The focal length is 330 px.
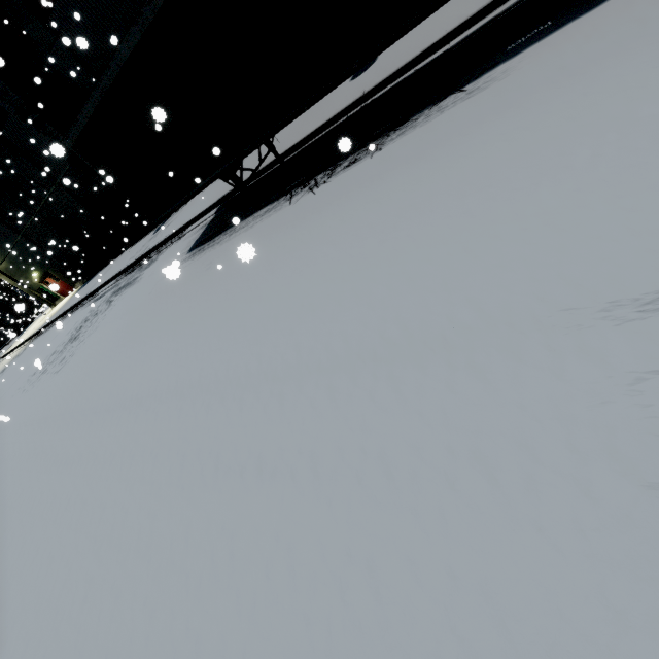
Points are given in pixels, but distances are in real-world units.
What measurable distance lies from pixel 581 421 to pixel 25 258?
1423 inches

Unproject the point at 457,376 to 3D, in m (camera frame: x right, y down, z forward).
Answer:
(0.92, 0.33, 2.35)

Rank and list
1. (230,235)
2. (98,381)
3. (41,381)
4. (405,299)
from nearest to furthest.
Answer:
(405,299)
(98,381)
(230,235)
(41,381)

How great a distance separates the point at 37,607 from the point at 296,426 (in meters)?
3.74

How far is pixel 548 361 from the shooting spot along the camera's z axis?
81.0 inches

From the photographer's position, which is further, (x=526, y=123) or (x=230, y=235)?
(x=230, y=235)

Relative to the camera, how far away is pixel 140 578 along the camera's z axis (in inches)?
118

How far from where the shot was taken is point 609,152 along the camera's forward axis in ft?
9.18

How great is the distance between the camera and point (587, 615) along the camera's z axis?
4.44 feet

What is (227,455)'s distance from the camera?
3330mm

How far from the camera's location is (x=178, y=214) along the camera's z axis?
1705 cm

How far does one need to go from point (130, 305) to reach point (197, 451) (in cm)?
947

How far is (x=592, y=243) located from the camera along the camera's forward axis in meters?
2.37

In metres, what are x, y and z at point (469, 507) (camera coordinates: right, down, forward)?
(0.77, 0.98, 1.83)

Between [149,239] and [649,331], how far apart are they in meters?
20.5

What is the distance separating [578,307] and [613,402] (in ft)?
2.25

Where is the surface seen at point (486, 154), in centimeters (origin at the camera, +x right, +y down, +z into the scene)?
(186, -206, 390)

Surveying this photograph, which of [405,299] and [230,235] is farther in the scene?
[230,235]

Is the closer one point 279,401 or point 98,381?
point 279,401

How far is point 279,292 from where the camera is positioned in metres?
4.89

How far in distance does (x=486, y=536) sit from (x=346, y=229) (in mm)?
4128

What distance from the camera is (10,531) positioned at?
5.40 metres

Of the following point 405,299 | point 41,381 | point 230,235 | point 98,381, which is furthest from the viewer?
point 41,381
